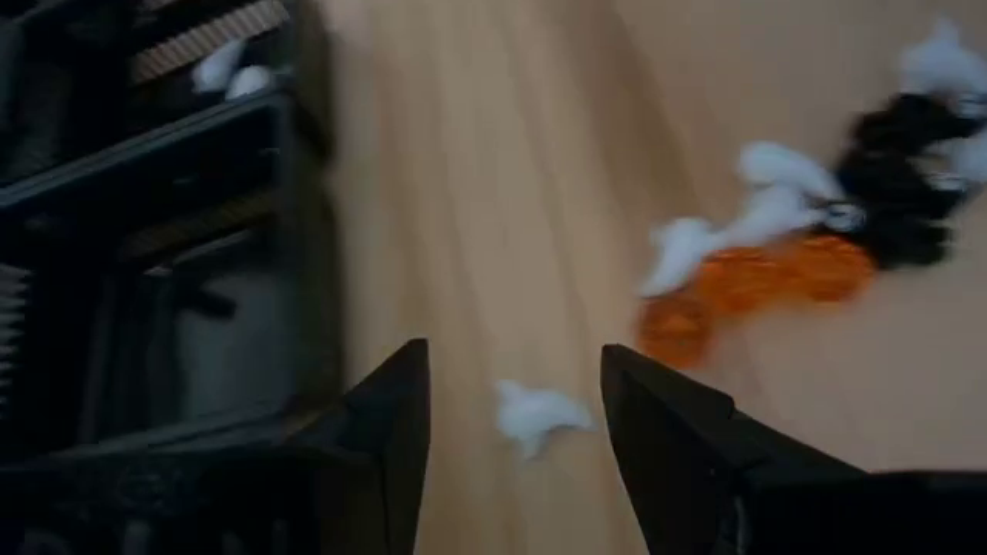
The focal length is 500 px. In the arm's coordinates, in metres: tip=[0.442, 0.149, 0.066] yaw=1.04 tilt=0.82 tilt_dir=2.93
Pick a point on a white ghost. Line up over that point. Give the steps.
White ghost: pixel (535, 410)
Going straight down, the gripper lands at: (590, 412)
Gap right in the picture ≈ -0.017 m
Gap up in the picture ≈ 0.001 m
Picture right, in the arm's axes = (cos(yaw), sin(yaw)) = (cos(1.04), sin(1.04)) = (0.506, 0.862)
Picture up, in the arm's axes = (-sin(yaw), cos(yaw)) = (-0.862, 0.506)
Move = gap right × picture right + gap up × picture up = -0.017 × (0.506, 0.862) + 0.001 × (-0.862, 0.506) = (-0.009, -0.014) m
Target = tip + move = (0.442, 0.149) + (-0.009, -0.014) = (0.433, 0.135) m
Length of the move = √((-0.009)² + (-0.014)²) = 0.017 m
Lined up to begin with (within 0.02 m)? 0.017 < 0.02, so yes
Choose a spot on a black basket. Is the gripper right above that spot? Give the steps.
Black basket: pixel (170, 247)
Going straight down, the gripper lands at: (590, 412)
Gap right in the picture ≈ -0.190 m
Gap up in the picture ≈ 0.085 m
Picture right, in the arm's axes = (cos(yaw), sin(yaw)) = (cos(1.04), sin(1.04)) = (0.506, 0.862)
Picture up, in the arm's axes = (-sin(yaw), cos(yaw)) = (-0.862, 0.506)
Move = gap right × picture right + gap up × picture up = -0.190 × (0.506, 0.862) + 0.085 × (-0.862, 0.506) = (-0.169, -0.121) m
Target = tip + move = (0.442, 0.149) + (-0.169, -0.121) = (0.273, 0.028) m
Length of the move = √((-0.169)² + (-0.121)²) = 0.208 m
Lined up (within 0.02 m)? 0.208 ≥ 0.02, so no
